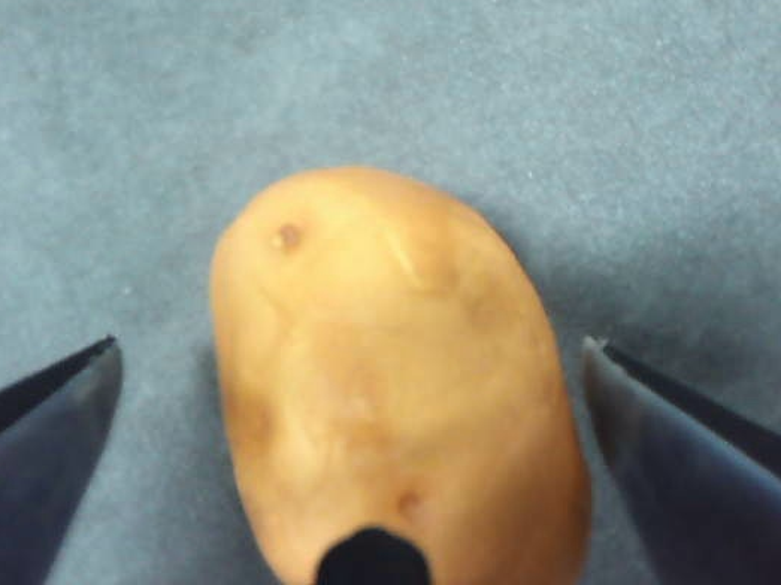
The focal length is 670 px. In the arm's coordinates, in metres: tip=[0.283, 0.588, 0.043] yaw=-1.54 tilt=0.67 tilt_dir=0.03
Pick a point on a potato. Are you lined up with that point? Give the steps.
Potato: pixel (390, 378)
Where the gripper would land if lowered straight down: (363, 354)
Offset right in the image ≈ 0.004 m
Offset up in the image ≈ -0.006 m
Image right, in the arm's axes = (cos(yaw), sin(yaw)) = (cos(-1.54), sin(-1.54)) = (0.031, -1.000)
Image up, in the arm's axes = (-sin(yaw), cos(yaw)) = (1.000, 0.031)
Move = offset right × image right + offset up × image up = 0.004 × (0.031, -1.000) + (-0.006) × (1.000, 0.031) = (-0.006, -0.004) m
Goal = tip + move = (0.283, 0.588) + (-0.006, -0.004) = (0.277, 0.584) m
Length of the move = √((-0.006)² + (-0.004)²) = 0.007 m
Lined up (within 0.02 m)? 0.007 < 0.02, so yes
